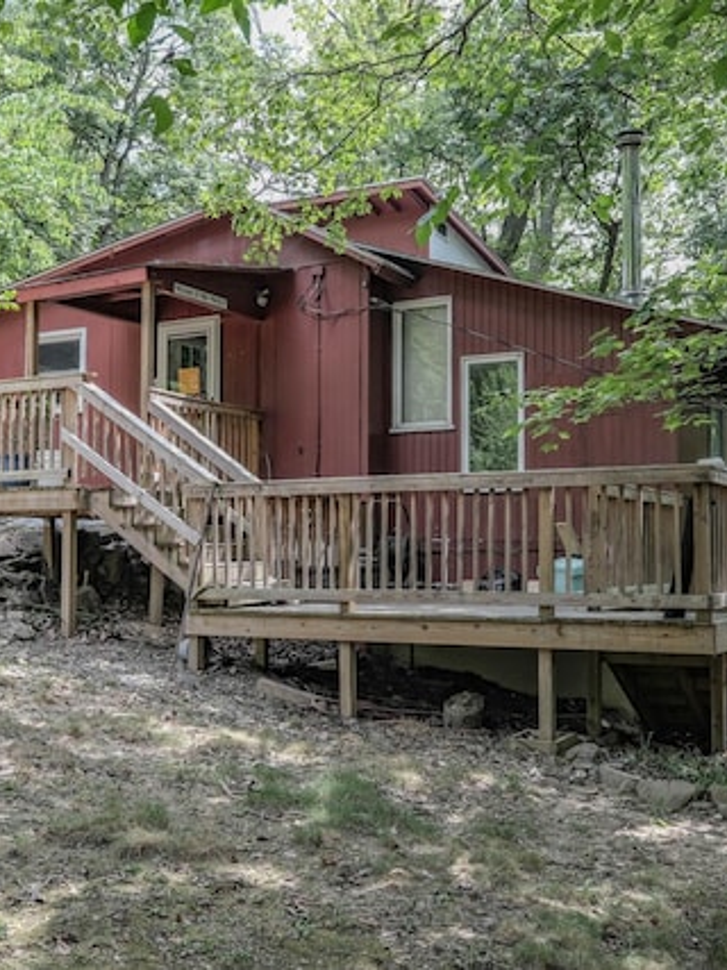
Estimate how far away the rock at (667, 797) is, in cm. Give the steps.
Endpoints: (634, 790), (700, 794)
True size ≈ 37.7 cm
Size in the image = √((700 − 634)² + (794 − 790)²) = 66 px
Focal length ≈ 940 px
Depth = focal length × true size ÷ size in the image = 940 × 37.7 ÷ 66 = 536.9 cm
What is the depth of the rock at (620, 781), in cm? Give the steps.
Endpoints: (595, 774), (636, 787)
True size ≈ 25.9 cm
Size in the image = √((636 − 595)² + (787 − 774)²) = 43 px
Depth = focal length × true size ÷ size in the image = 940 × 25.9 ÷ 43 = 566.2 cm
